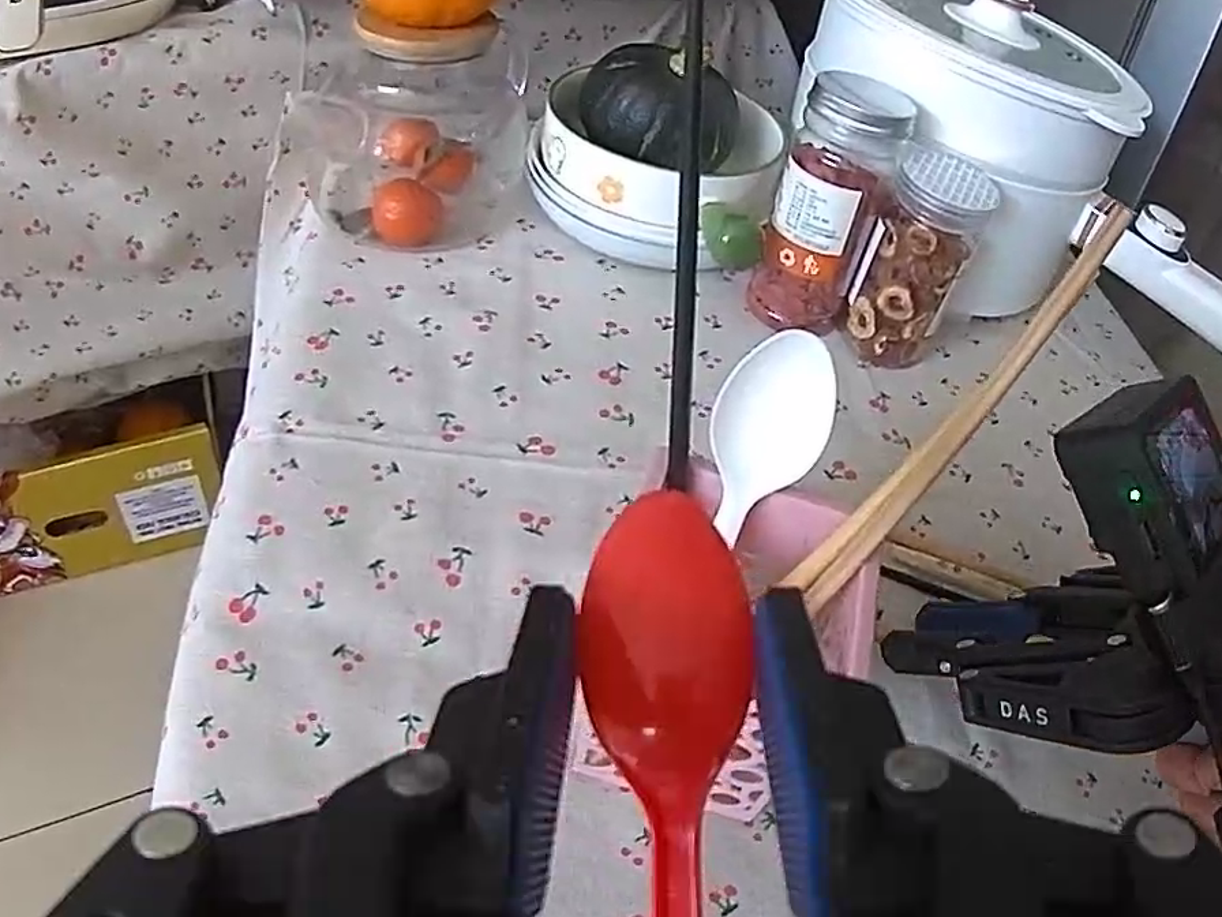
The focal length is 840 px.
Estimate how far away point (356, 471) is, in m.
0.351
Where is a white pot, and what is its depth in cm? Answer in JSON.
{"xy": [1020, 94], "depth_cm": 40.8}
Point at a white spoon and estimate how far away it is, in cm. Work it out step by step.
Location: (769, 410)
Opposite edges: (722, 389), (807, 474)
Size in the image = sqrt((807 - 722)**2 + (474 - 389)**2) = 120 px
True size ~ 3.7 cm
Depth = focal length * true size / size in the image = 840 * 3.7 / 120 = 25.9 cm
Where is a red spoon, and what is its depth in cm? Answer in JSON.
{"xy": [664, 618], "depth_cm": 12.4}
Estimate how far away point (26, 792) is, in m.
0.443
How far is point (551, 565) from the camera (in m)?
0.340
